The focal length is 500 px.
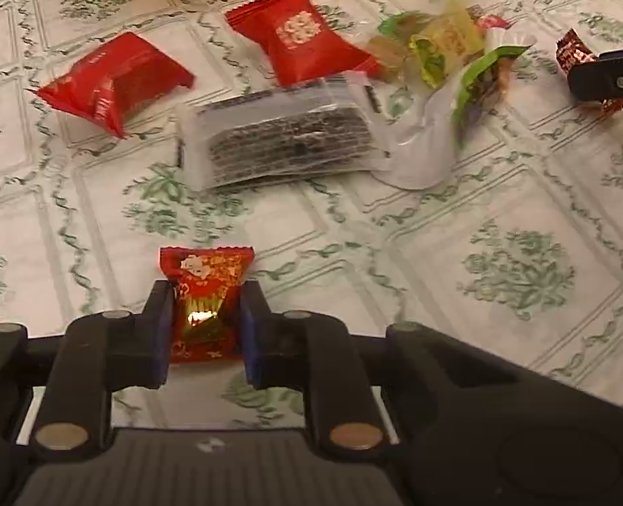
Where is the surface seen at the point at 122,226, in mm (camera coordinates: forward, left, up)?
(188, 74, 10)

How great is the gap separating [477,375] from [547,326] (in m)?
0.11

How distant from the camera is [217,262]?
15.8 centimetres

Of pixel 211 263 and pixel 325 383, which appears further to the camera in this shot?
pixel 211 263

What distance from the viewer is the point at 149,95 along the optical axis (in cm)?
21.2

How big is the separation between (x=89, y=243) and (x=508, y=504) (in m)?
0.17

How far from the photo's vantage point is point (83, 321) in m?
0.09

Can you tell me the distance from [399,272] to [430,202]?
0.04 meters

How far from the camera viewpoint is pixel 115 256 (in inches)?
7.17

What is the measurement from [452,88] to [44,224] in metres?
0.17

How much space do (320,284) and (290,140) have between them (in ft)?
0.18

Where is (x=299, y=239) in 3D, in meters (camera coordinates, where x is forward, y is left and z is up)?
(0.192, 0.005, 0.005)

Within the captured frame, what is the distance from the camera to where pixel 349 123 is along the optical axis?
197mm

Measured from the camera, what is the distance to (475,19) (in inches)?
9.63

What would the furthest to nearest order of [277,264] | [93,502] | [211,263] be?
[277,264]
[211,263]
[93,502]

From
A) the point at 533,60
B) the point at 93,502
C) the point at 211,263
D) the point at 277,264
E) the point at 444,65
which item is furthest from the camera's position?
the point at 533,60

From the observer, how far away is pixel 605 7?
294mm

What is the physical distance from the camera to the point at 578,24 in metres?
0.28

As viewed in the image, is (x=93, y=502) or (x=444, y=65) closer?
(x=93, y=502)

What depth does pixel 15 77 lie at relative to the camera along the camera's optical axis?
22.9 centimetres

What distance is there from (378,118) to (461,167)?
44mm

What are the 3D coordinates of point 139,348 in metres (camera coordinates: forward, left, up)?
(0.095, 0.033, -0.020)

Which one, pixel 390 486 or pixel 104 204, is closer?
pixel 390 486
